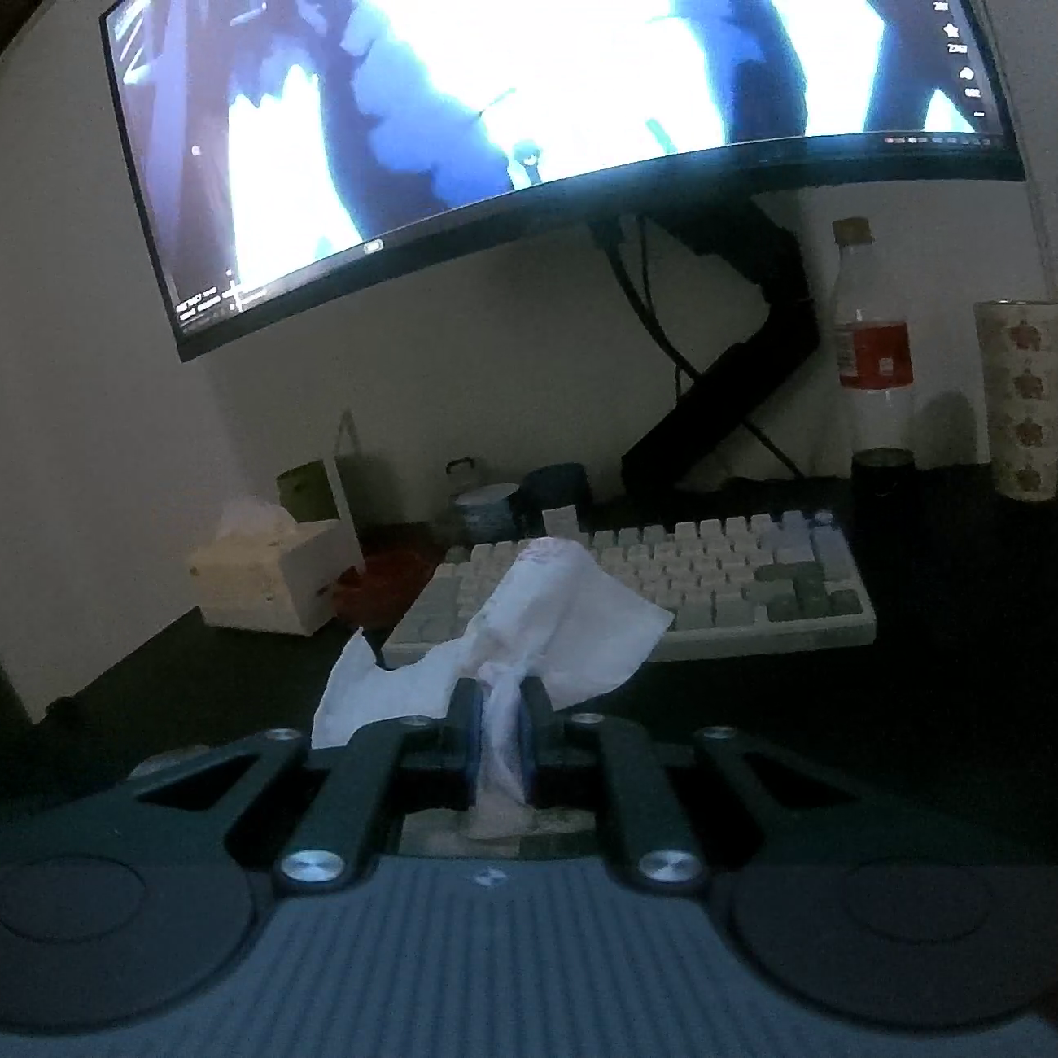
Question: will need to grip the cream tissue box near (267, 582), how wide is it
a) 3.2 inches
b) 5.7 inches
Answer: a

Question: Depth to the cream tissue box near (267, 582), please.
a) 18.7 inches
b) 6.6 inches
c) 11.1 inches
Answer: a

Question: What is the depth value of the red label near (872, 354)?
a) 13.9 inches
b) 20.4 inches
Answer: a

